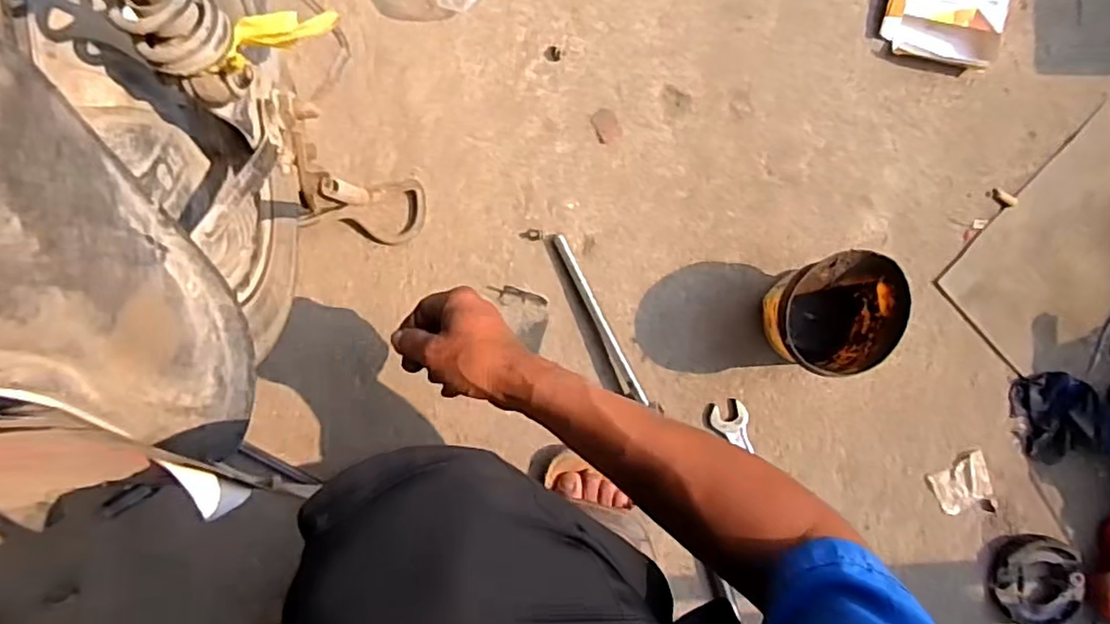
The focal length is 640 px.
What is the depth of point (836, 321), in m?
0.62
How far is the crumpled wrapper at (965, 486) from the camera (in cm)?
74.9
